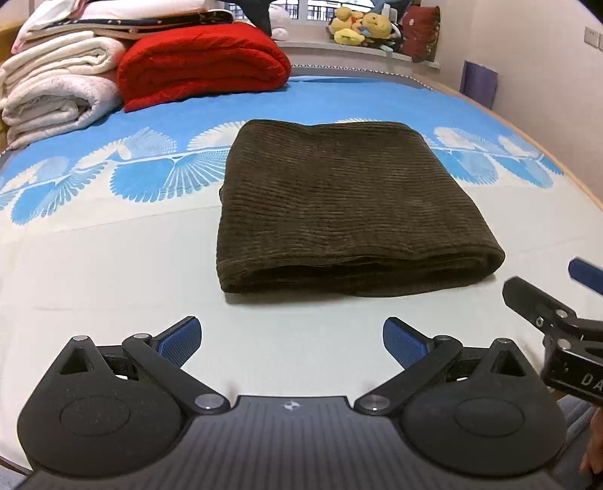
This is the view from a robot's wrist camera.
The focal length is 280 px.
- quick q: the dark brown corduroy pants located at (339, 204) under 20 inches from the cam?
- yes
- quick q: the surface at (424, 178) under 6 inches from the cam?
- no
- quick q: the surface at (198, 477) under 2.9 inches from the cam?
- yes
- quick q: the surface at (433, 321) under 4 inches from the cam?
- no
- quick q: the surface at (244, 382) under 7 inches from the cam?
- no
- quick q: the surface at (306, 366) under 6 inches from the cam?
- no
